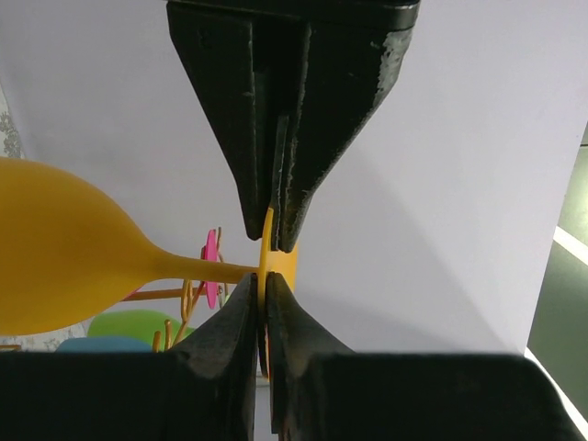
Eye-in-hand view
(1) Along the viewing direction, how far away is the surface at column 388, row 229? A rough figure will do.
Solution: 74 cm
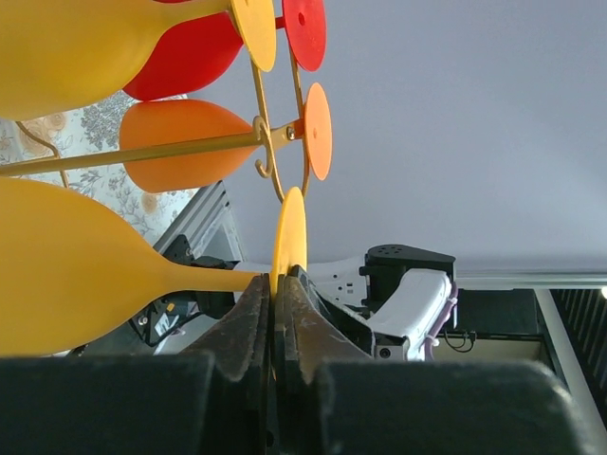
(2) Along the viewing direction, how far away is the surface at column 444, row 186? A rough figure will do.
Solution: 82 cm
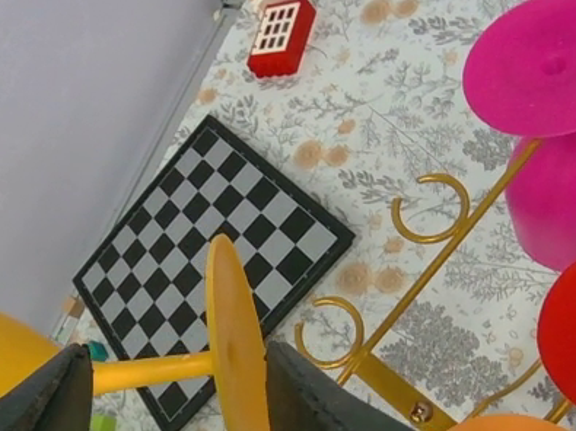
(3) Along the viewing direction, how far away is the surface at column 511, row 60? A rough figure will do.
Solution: 31 cm
